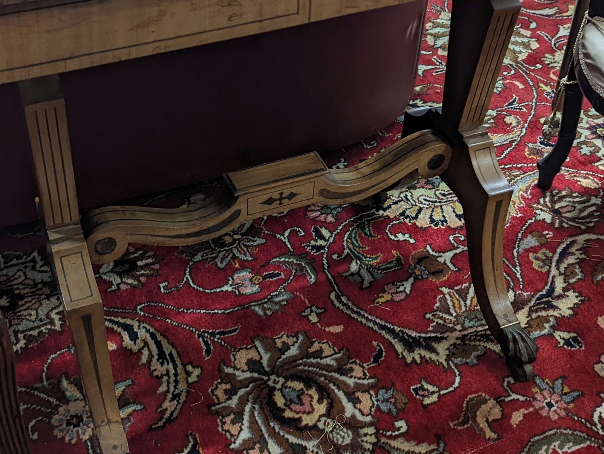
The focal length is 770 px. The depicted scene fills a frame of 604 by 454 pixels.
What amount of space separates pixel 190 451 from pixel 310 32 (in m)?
0.89

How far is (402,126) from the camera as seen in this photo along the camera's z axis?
5.95ft

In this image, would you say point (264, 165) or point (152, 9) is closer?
point (152, 9)

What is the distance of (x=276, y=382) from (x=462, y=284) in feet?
1.50

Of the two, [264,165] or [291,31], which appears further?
[291,31]

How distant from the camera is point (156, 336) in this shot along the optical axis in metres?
1.49

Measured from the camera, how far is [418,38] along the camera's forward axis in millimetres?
1874

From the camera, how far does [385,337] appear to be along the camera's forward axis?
151cm

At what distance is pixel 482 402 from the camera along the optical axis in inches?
55.5

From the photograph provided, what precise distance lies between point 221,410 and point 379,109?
89 centimetres

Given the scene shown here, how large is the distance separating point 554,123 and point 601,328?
25.4 inches

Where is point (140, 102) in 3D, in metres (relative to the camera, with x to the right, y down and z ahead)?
(-0.33, -0.26, 1.56)

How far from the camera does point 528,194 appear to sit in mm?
1854

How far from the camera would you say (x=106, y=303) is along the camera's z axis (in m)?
1.55

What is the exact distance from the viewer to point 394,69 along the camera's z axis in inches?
73.5

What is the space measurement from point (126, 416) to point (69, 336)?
0.74 ft

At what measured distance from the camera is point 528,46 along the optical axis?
236cm

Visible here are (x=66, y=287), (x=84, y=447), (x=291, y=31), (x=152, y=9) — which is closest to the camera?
(x=152, y=9)

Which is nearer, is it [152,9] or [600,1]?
[152,9]

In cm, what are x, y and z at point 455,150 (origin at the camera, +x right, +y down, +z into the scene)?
(27, -14, 137)

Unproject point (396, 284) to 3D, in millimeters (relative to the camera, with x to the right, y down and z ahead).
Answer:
(192, 115, 1615)

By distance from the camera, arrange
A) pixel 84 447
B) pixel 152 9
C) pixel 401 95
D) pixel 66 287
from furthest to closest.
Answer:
pixel 401 95 > pixel 84 447 > pixel 66 287 > pixel 152 9

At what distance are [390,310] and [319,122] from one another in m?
0.52
